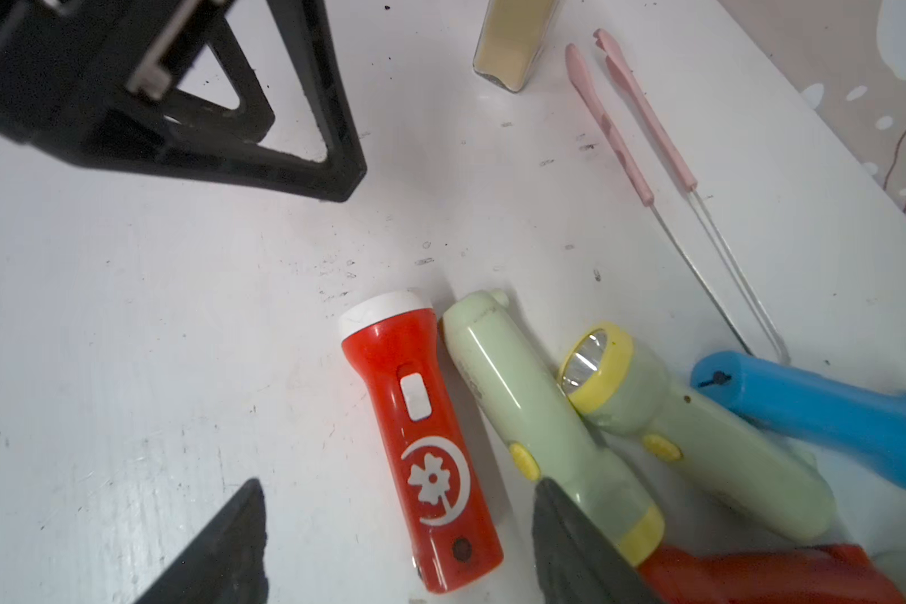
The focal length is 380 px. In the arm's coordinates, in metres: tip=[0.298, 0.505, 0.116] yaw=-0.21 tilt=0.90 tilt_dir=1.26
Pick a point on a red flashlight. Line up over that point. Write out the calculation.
Red flashlight: at (419, 433)
Where the gripper would land: (378, 485)
Gap right in the image ≈ 0.015 m
Gap up in the image ≈ 0.021 m
Image right, in the arm's axes = (cos(yaw), sin(yaw)) = (cos(-0.21), sin(-0.21)) = (0.978, -0.208)
Image up, in the arm's axes = (-sin(yaw), cos(yaw)) = (0.208, 0.978)
Move = gap right × image right + gap up × image up = 0.015 × (0.978, -0.208) + 0.021 × (0.208, 0.978) = (0.019, 0.017) m
New position = tip + move = (0.298, 0.505) + (0.019, 0.017) = (0.317, 0.522) m
Distance to move = √(0.019² + 0.017²) = 0.025 m
Already lined up (within 0.02 m)? 0.025 ≥ 0.02, so no
